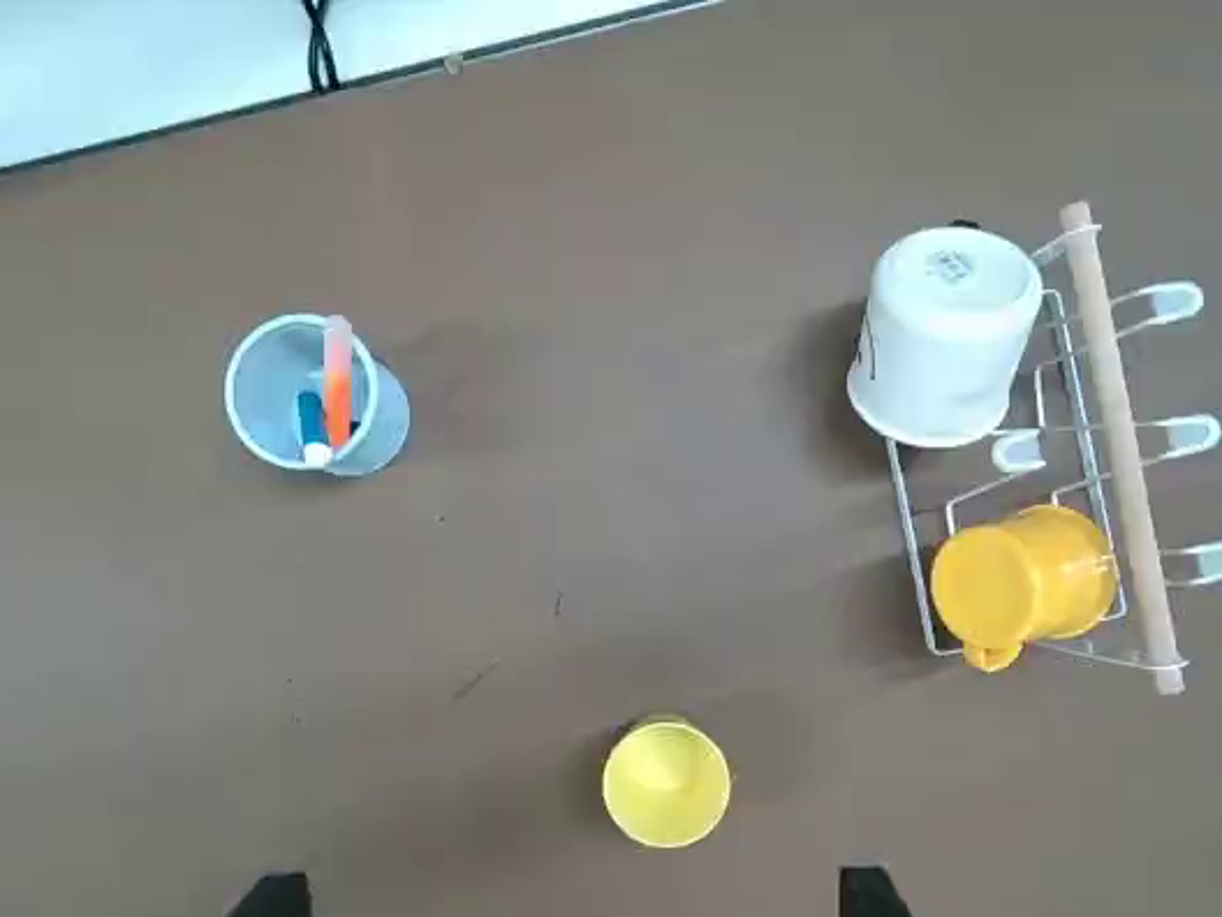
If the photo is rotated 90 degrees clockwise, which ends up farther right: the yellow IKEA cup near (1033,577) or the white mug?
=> the white mug
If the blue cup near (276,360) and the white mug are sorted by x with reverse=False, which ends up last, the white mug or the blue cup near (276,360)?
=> the white mug
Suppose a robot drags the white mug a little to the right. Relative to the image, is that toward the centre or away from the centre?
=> away from the centre
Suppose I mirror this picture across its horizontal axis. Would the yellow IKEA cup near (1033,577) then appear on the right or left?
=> right
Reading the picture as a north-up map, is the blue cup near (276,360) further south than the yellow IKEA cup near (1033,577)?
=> no
